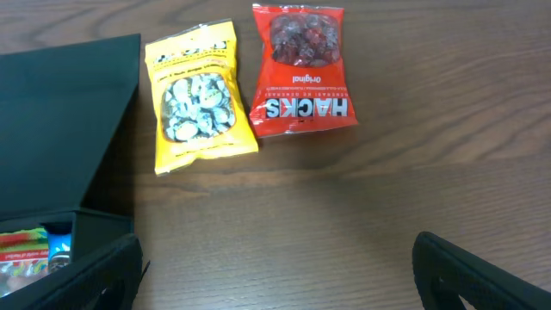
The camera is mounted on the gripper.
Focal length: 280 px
vertical gripper-frame offset to the lid at (70, 84)? Tell me briefly.
Should be 0.4 centimetres up.

What left-right shift would put the TCP in line with the lid at (70, 84)? Answer in a sentence.
It's 26.2 centimetres to the left.

